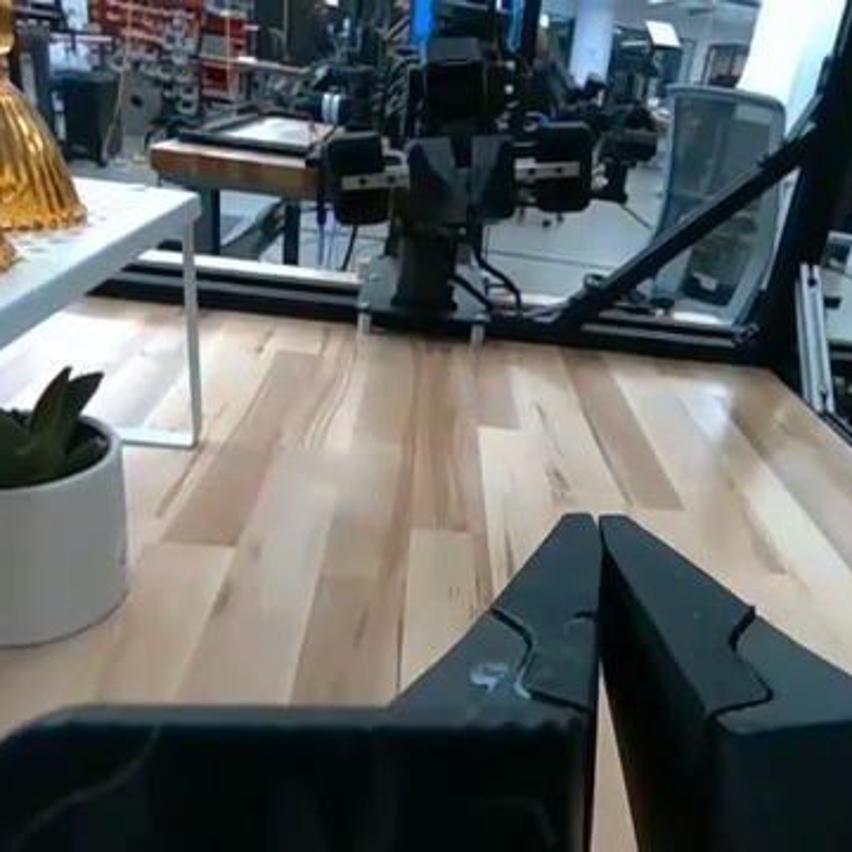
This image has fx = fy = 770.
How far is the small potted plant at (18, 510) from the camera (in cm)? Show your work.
Real size ~ 9.7 cm
Edge pixels: (6, 411), (36, 643)
Size in pixels = sqrt((36 - 6)**2 + (643 - 411)**2) = 234 px
Depth = focal length * real size / size in pixels = 770 * 9.7 / 234 = 31.9 cm
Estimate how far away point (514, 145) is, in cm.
55.5
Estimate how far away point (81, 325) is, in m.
0.66
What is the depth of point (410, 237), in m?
0.74
